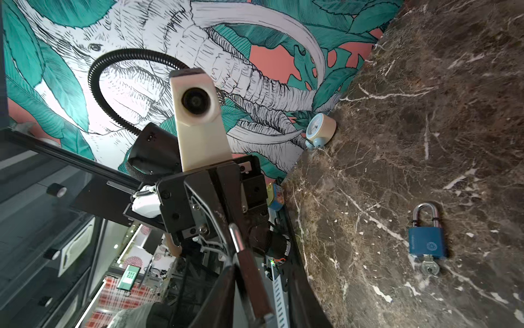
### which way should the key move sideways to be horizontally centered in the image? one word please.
Left.

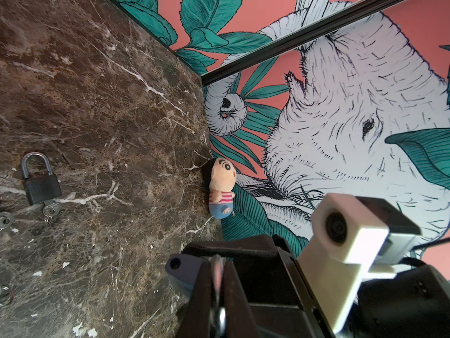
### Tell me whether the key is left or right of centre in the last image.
Left.

